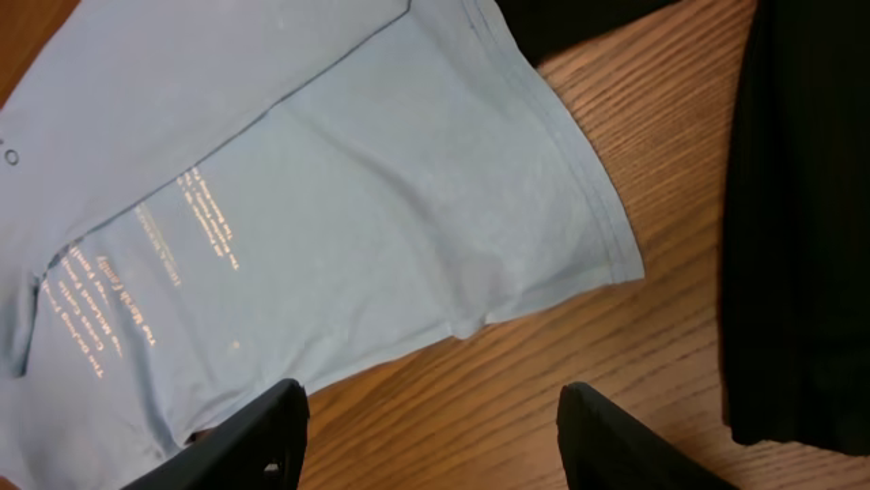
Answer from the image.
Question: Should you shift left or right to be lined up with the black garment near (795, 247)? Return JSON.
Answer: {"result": "right"}

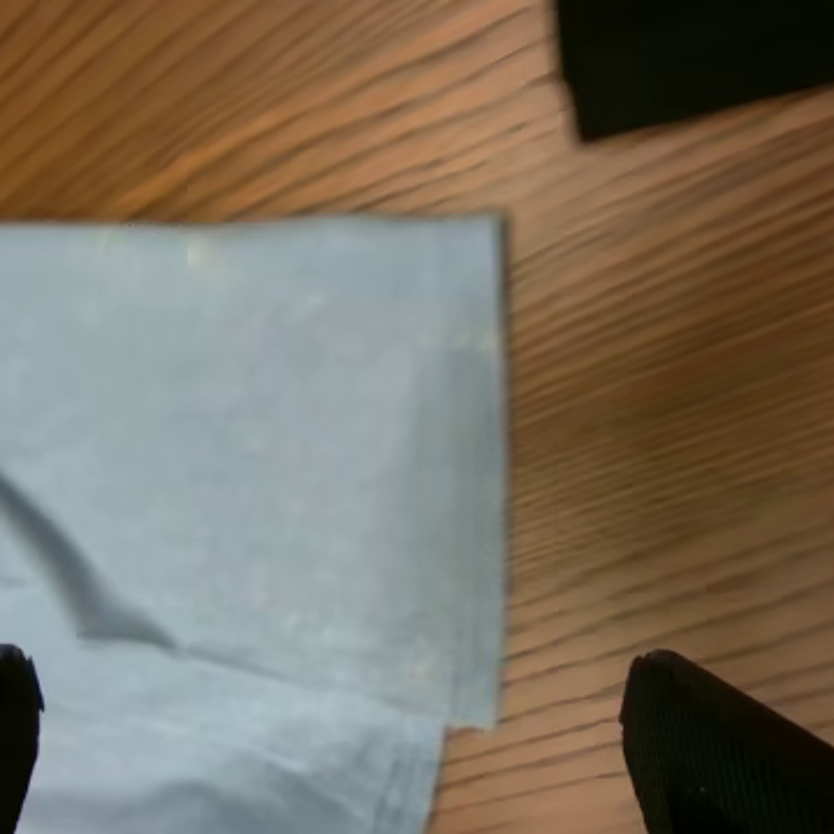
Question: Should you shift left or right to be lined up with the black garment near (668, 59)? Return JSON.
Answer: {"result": "right"}

